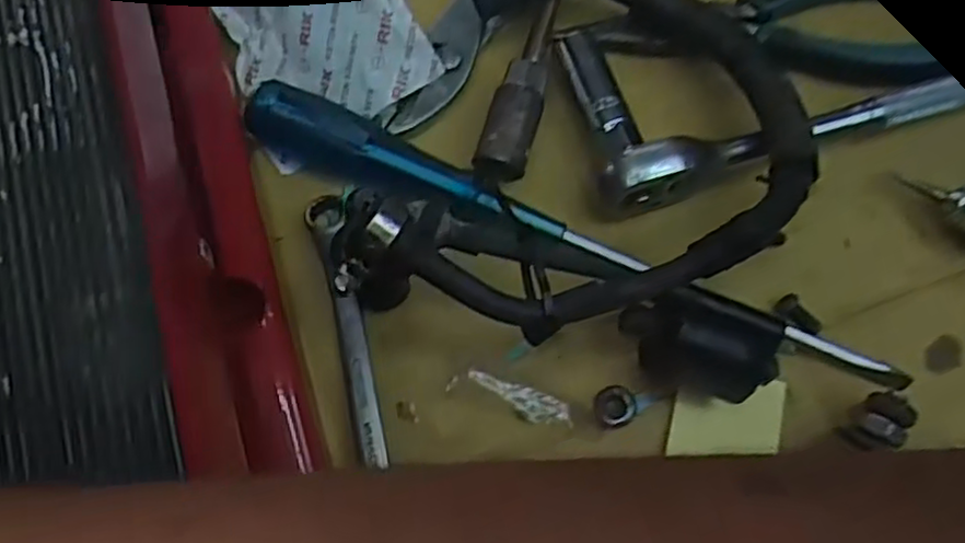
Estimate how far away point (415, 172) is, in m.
0.32
